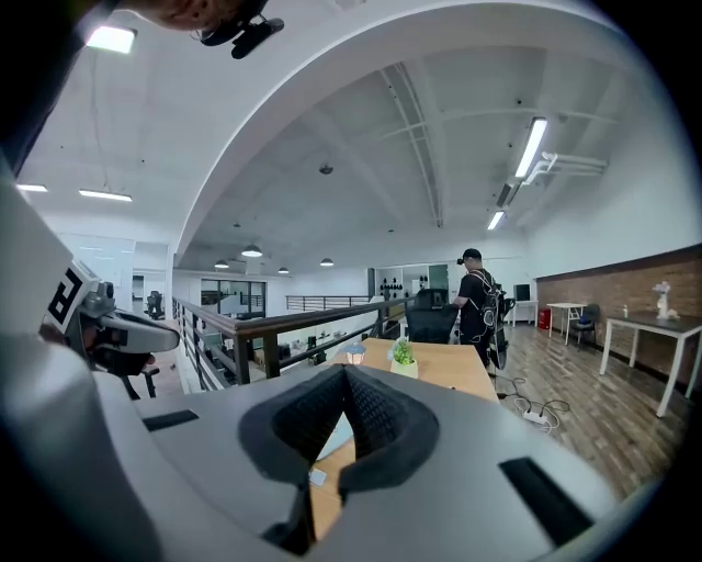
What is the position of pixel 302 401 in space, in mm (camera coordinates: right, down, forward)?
(-21, 53, 64)

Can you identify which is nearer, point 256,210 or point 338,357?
point 338,357

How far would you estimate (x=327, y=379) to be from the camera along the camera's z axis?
0.09 metres

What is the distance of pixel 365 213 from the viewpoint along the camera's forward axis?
170.37 inches

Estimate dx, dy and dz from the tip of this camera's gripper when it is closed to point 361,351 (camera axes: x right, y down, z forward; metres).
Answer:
(0.055, 0.196, 0.470)

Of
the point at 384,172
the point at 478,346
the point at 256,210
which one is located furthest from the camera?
the point at 256,210

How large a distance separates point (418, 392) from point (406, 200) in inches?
173.87

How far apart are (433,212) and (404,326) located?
3678 mm

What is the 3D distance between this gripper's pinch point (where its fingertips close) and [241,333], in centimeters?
63.8

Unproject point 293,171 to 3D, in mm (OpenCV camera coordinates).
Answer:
(-1027, -2101, 2676)

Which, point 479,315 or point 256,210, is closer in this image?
point 479,315

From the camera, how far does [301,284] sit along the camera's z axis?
610.2 centimetres

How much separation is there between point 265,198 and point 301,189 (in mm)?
851

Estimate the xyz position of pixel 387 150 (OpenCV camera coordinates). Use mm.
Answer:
(660, -2217, 2288)

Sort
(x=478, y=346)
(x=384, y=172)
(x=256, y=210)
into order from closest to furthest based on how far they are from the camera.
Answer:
(x=478, y=346)
(x=384, y=172)
(x=256, y=210)

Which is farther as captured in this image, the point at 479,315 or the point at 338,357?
the point at 479,315

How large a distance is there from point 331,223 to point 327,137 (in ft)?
8.99

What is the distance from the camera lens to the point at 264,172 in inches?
101.07

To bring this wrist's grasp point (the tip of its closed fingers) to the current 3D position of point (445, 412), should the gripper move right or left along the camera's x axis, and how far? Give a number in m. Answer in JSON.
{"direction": "right", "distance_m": 0.045}

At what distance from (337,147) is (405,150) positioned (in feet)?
3.70

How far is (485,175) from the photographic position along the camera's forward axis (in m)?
2.33

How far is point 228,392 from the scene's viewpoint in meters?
0.06

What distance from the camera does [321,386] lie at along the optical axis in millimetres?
80

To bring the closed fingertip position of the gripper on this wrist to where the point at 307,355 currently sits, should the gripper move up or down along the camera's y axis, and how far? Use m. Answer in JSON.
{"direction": "down", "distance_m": 0.356}

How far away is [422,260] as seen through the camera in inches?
200.84

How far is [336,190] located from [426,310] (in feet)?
10.38

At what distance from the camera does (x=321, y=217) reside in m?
4.35
